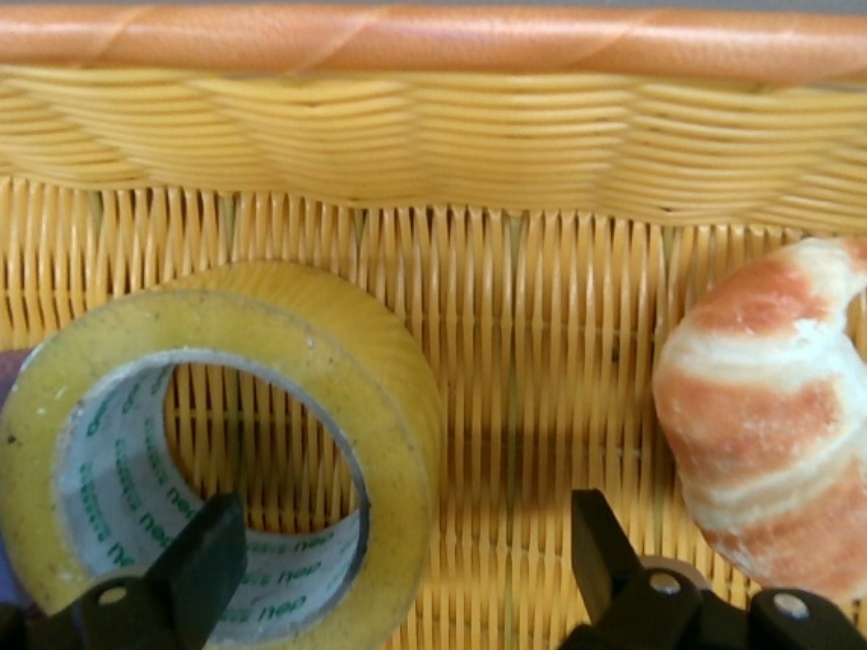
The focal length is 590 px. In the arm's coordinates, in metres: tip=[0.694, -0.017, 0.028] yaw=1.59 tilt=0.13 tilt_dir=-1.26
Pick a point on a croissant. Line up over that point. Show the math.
Croissant: at (787, 408)
Spot straight below the gripper: (408, 502)
Gap right in the picture ≈ 0.092 m
Gap up in the picture ≈ 0.035 m
Picture right, in the arm's axes = (cos(yaw), sin(yaw)) = (cos(1.59), sin(1.59)) = (-0.019, 1.000)
Picture up, in the arm's axes = (-sin(yaw), cos(yaw)) = (-1.000, -0.019)
Move = gap right · picture right + gap up · picture up = 0.092 · (-0.019, 1.000) + 0.035 · (-1.000, -0.019) = (-0.037, 0.091) m
New position = tip + move = (0.694, -0.017) + (-0.037, 0.091) = (0.657, 0.074) m
Length of the move = √((-0.037)² + 0.091²) = 0.098 m
Lined up already (within 0.02 m)? 0.098 ≥ 0.02, so no
